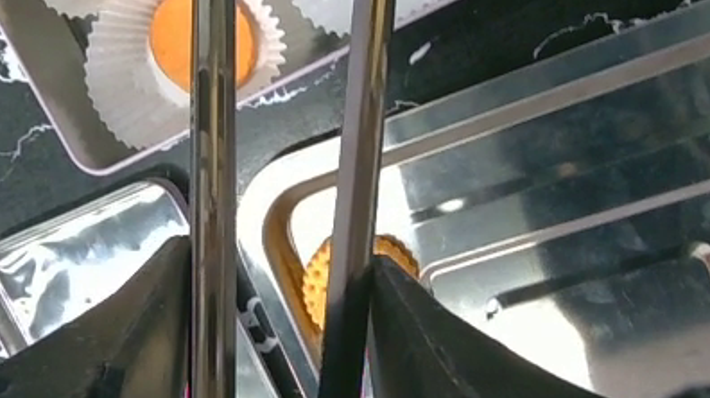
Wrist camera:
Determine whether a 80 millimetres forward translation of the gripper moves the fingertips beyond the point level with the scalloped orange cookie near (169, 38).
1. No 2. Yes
1

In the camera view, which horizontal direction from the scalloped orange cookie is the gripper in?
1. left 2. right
2

